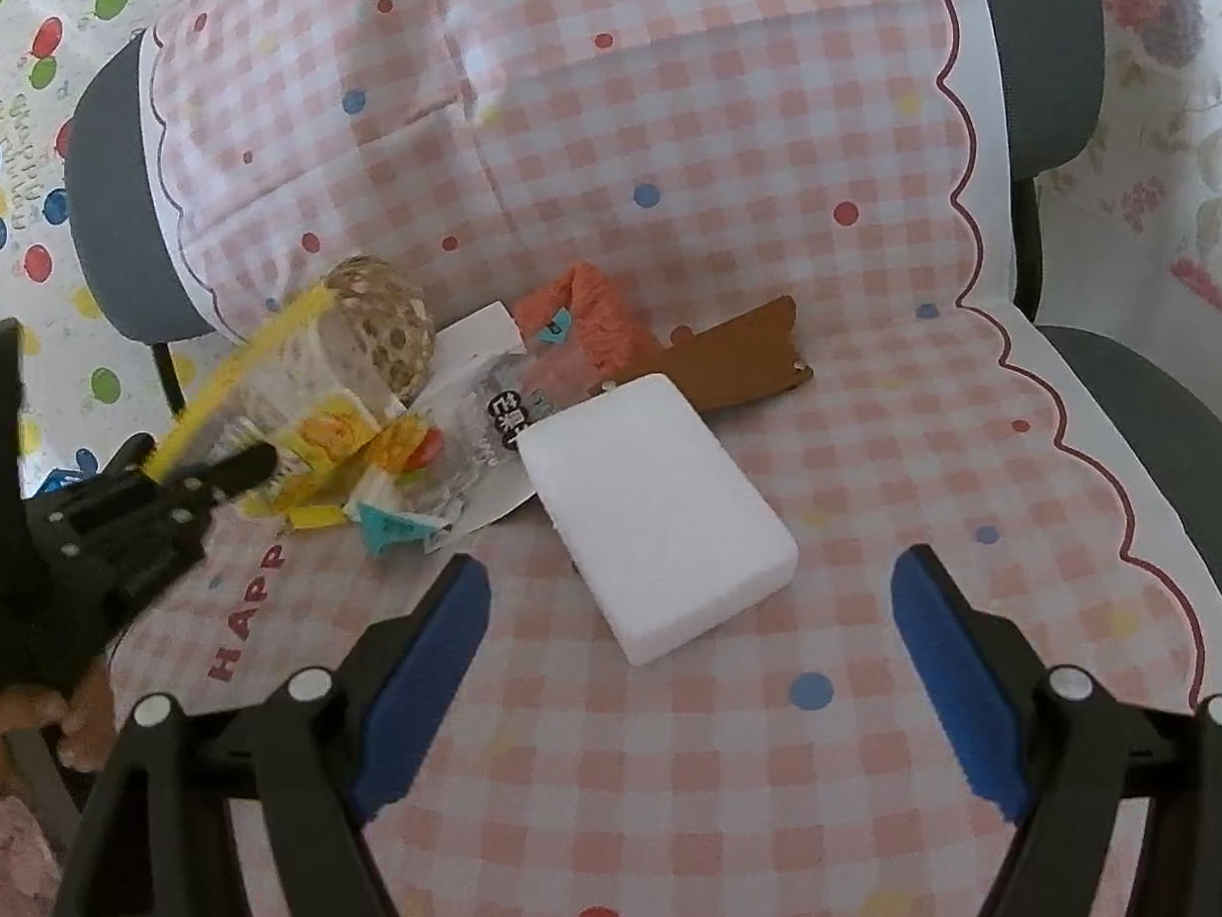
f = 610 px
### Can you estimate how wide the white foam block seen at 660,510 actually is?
My estimate is 7 centimeters.

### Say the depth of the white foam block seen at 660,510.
About 22 centimeters.

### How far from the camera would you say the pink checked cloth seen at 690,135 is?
Looks like 31 centimeters.

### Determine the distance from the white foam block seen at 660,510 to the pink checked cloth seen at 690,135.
About 21 centimeters.

